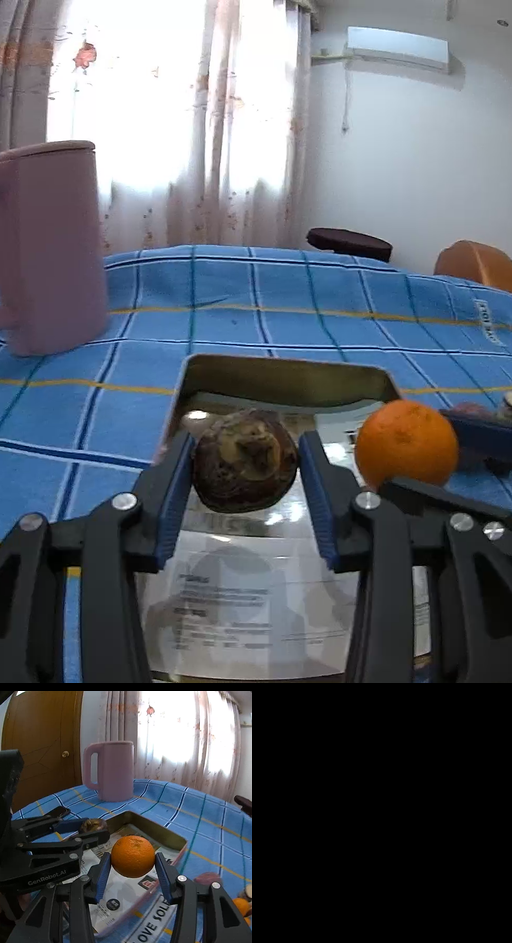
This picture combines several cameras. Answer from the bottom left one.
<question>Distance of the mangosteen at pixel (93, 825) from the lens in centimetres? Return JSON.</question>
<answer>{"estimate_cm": 15.1}</answer>
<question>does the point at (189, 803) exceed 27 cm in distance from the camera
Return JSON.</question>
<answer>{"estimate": true}</answer>
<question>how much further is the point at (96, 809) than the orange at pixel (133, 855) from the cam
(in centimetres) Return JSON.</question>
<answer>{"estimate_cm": 26.2}</answer>
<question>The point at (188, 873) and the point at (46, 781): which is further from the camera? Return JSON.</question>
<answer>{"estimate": "point at (46, 781)"}</answer>
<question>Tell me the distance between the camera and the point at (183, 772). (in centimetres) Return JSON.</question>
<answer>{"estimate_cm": 119.1}</answer>
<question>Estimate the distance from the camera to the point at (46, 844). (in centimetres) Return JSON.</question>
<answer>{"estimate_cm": 8.7}</answer>
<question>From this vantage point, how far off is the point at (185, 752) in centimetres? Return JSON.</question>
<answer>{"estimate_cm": 105.8}</answer>
